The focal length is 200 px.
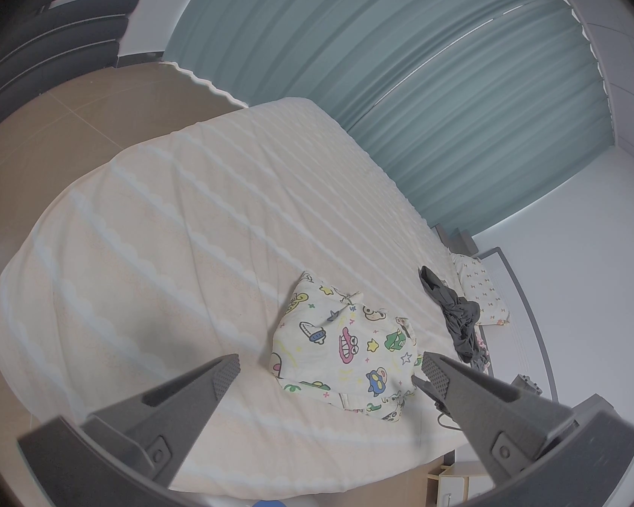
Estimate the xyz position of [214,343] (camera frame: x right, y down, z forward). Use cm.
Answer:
(-11.2, 9.7, 18.7)

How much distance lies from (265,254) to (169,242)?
0.446 feet

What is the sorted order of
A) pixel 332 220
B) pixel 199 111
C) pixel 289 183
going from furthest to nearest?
1. pixel 199 111
2. pixel 332 220
3. pixel 289 183

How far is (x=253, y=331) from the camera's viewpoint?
0.735 ft

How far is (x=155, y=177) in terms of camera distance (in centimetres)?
22.7

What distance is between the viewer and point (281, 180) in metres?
0.425

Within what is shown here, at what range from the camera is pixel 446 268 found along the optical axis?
116.2cm

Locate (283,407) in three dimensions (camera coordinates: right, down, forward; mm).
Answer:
(-42, 182, 192)

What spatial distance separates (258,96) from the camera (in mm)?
1233

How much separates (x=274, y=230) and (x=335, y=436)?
33.4 cm

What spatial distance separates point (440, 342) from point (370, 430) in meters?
0.479

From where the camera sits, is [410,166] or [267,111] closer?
[267,111]

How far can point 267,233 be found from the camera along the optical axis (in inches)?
12.71

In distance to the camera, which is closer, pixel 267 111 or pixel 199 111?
pixel 267 111

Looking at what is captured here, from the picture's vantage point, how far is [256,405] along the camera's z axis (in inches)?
6.95

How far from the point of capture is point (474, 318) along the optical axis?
2.303 ft

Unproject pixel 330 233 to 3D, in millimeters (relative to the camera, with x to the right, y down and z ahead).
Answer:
(32, -45, 444)

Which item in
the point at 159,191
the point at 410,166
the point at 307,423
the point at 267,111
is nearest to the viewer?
the point at 307,423

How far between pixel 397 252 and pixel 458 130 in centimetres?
128.6

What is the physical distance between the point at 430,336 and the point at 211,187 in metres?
0.704

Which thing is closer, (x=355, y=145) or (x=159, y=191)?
(x=159, y=191)

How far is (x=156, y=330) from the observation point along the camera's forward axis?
0.154 metres

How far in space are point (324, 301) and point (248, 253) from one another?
0.130 metres
